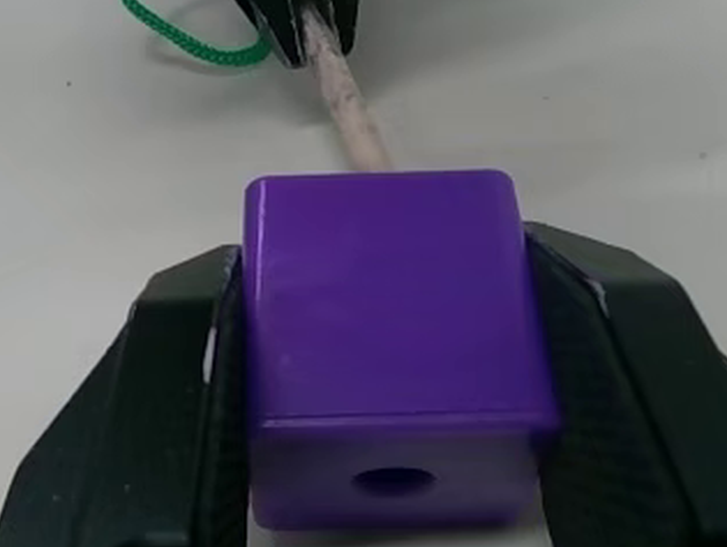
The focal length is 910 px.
Q: Say the depth of the purple cube at pixel (x=400, y=338).
A: ~8.4 centimetres
Q: In this picture, how far from the camera is the surface at (x=326, y=448)?
A: ~8.1 centimetres
Q: Camera-to-surface at (x=95, y=481) range?
A: ~6.3 centimetres
Q: Measure the surface at (x=326, y=448) to the purple cube at pixel (x=400, y=338), straight line.
A: ~1.2 centimetres
Q: Camera distance of the surface at (x=79, y=148)?
A: ~13.2 centimetres
Q: The surface at (x=709, y=234) — depth?
A: ~12.0 centimetres
Q: What is the distance between the camera and the surface at (x=21, y=45)?
A: ~14.7 centimetres
